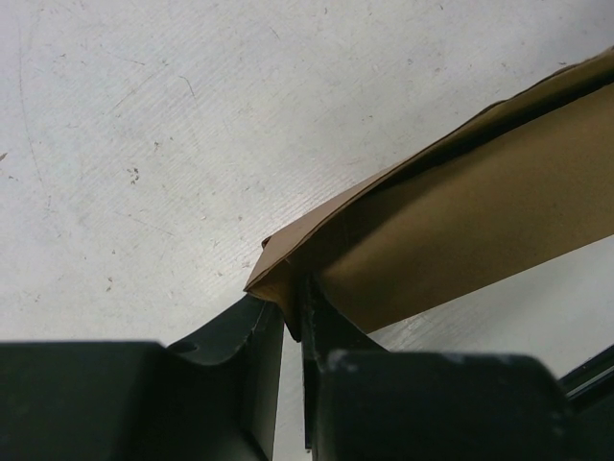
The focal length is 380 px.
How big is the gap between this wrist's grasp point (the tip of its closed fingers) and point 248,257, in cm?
10.3

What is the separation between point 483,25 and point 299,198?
153 millimetres

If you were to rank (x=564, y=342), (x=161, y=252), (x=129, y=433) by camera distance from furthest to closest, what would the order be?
(x=161, y=252) > (x=564, y=342) > (x=129, y=433)

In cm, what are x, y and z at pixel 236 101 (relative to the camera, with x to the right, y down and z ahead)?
(-4.5, -8.9, 25.0)

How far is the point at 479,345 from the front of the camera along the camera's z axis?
226mm

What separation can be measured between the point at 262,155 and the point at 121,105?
0.110 meters

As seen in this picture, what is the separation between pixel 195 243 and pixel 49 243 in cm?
11.3

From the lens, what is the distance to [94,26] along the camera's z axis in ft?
0.876

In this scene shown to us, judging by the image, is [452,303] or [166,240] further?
[166,240]

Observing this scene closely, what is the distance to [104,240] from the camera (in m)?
0.264

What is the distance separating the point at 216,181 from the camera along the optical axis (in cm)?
25.2

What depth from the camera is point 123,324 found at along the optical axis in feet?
0.857

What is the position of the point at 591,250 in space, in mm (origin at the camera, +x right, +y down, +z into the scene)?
(166, 9, 216)

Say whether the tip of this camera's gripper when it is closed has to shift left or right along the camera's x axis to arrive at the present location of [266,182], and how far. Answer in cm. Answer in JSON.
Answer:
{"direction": "left", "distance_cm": 2.0}

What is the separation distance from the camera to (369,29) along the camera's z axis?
237 millimetres

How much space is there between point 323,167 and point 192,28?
133mm

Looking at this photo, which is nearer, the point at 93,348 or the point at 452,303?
the point at 93,348

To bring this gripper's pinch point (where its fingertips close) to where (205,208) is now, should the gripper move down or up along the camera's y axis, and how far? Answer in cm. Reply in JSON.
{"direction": "up", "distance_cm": 3.4}

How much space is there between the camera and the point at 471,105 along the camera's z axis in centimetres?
22.7

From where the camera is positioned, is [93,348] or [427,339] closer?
[93,348]

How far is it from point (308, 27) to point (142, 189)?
0.155 meters

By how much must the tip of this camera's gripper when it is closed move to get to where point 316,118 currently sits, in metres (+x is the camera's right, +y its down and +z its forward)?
(0.012, -0.091, 0.092)

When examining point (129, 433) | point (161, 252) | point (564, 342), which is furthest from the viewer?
point (161, 252)

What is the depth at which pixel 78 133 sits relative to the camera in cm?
26.8

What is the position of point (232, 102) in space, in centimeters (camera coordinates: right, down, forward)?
(-4.8, -8.8, 25.0)

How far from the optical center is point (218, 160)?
0.252 metres

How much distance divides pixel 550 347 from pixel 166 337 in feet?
0.794
